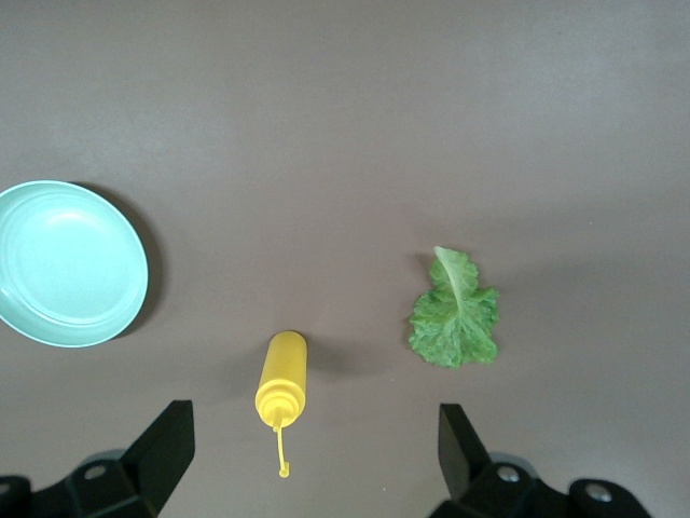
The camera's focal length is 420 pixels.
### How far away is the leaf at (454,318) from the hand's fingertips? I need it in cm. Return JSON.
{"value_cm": 36.8}

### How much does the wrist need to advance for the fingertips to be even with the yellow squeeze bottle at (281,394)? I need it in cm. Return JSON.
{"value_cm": 21.5}

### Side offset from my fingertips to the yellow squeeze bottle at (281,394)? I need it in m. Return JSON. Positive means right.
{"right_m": -0.048}

